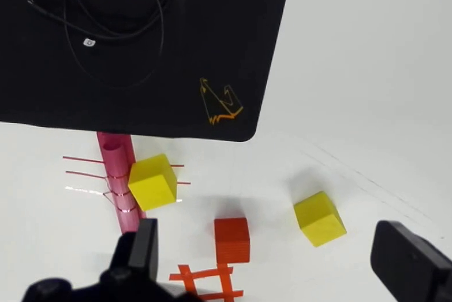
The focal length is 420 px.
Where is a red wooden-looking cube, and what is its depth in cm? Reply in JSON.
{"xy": [232, 240], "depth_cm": 59.9}
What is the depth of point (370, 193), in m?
0.599
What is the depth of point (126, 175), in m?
0.557
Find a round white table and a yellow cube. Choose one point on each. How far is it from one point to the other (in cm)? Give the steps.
Round white table: pixel (400, 63), depth ≈ 48.0 cm
Yellow cube: pixel (153, 181), depth ≈ 52.5 cm
Gap in the image plane ≈ 31.7 cm
Depth gap = 52.5 - 48.0 = 4.5 cm
Straight-line distance = sqrt(gap in the image plane^2 + depth gap^2) = sqrt(31.7^2 + 4.5^2) = 32.0 cm
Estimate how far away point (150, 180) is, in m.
0.525
